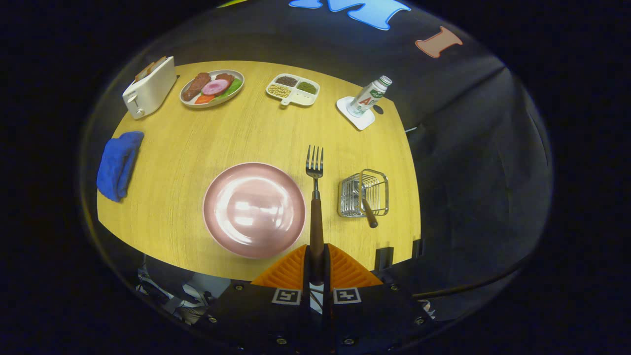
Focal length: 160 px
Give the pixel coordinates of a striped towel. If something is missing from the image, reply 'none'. none
How far is it from pixel (252, 100) over to the empty plate at (254, 209), in mm? Number only. If something is missing from the image, reply 'none'. 354
depth from camera for pixel (316, 124)
Report lengths in mm. Number only. 439
Seen from the camera, which is farther off, the wooden tabletop at (237, 133) or pixel (399, 124)? If something is missing from the image, reply 'none'. pixel (399, 124)
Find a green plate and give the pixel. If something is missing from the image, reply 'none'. none
